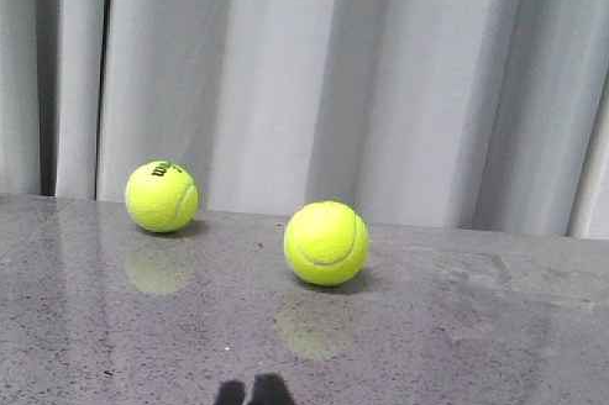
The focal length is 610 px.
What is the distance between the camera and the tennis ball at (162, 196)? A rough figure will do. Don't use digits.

Fifty-four centimetres.

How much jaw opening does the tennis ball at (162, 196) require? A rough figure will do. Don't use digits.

Seven centimetres.

